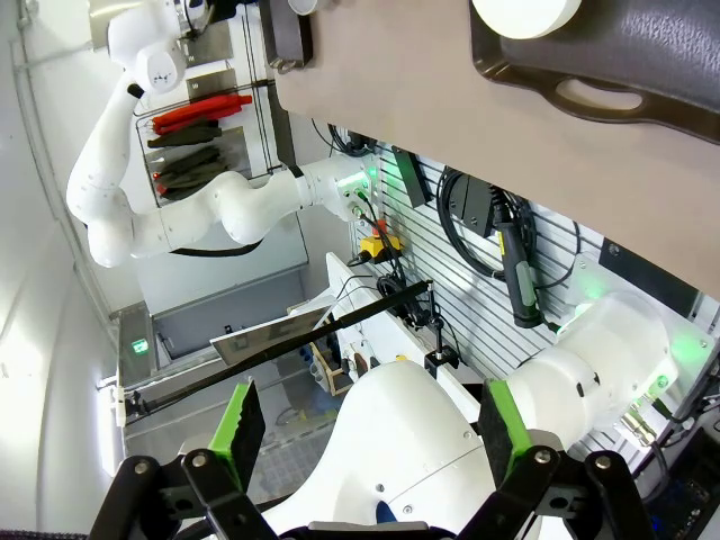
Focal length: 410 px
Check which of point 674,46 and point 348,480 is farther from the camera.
Point 348,480
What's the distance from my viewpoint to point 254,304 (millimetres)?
5293 mm
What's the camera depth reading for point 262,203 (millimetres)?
957 mm
